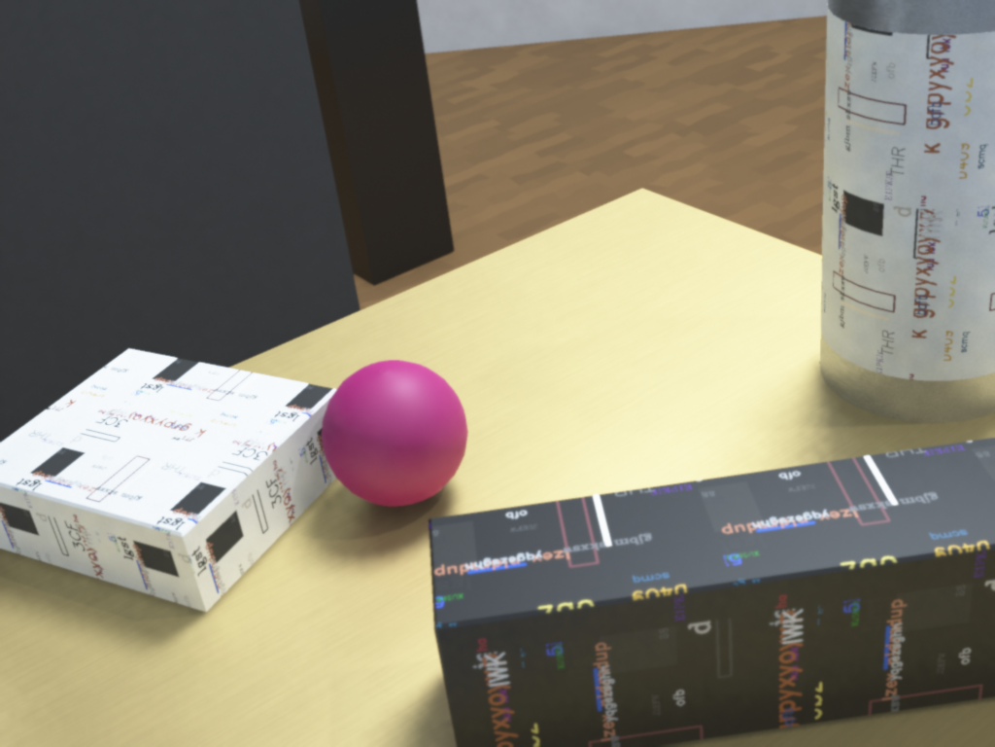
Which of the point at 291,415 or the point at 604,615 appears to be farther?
the point at 291,415

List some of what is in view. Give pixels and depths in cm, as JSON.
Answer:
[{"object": "ball", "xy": [394, 433], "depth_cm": 34.3}]

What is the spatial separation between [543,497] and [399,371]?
0.06 m

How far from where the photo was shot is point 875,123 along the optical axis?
1.099 ft

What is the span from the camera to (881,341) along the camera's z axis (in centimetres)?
36.7

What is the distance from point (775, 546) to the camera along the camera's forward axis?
265mm

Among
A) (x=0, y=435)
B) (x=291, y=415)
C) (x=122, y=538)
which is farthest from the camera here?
(x=0, y=435)

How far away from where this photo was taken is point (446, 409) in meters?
0.35

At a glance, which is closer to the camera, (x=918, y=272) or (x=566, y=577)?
(x=566, y=577)

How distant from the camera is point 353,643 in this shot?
32.1 cm

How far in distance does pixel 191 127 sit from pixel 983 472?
23.21 inches

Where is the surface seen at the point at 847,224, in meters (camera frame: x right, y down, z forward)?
(0.101, -0.043, 0.358)

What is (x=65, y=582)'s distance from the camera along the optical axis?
35.7 cm

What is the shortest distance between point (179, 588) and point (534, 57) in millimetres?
2681

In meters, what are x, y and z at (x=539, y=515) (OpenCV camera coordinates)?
(0.010, 0.033, 0.284)

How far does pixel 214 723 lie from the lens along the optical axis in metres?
0.30

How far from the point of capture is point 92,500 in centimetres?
34.1
